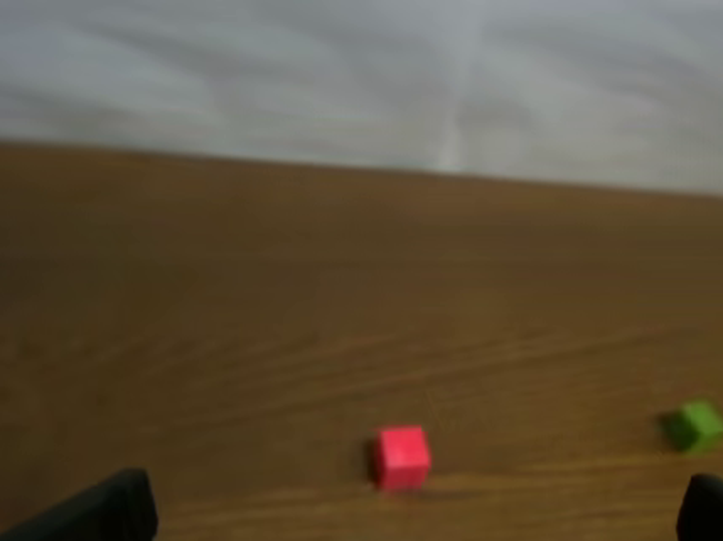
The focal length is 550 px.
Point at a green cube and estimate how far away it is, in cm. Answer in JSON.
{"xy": [696, 427], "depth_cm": 38.8}
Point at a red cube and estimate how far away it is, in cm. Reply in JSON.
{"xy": [405, 462], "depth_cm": 31.3}
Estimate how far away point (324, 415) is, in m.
0.355
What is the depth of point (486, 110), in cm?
60.2
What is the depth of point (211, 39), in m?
0.491
